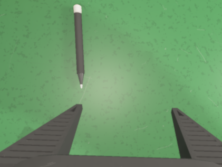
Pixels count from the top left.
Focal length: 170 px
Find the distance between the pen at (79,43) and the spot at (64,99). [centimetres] Looks like 5.8 cm.
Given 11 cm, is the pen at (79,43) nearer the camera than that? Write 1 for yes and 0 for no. 0
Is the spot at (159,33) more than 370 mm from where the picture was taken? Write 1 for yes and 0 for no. 0
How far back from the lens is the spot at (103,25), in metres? Roughly 0.183 m from the viewpoint.
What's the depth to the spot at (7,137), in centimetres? About 17.4 cm.
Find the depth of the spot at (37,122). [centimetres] 17.5 cm or so.
